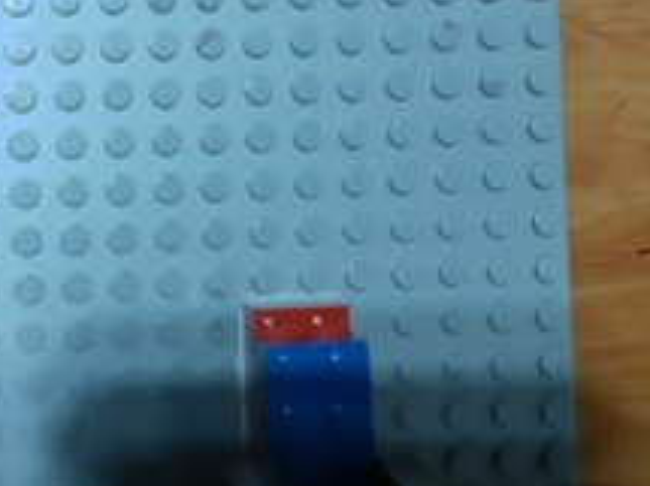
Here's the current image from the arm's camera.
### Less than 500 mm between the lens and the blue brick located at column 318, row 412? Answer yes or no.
yes

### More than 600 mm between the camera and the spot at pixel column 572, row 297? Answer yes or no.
no

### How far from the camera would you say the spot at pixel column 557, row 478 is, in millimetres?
243

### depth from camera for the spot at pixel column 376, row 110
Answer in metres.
0.235

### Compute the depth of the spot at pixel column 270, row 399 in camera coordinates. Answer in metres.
0.197

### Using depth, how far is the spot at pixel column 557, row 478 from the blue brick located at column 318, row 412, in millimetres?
63

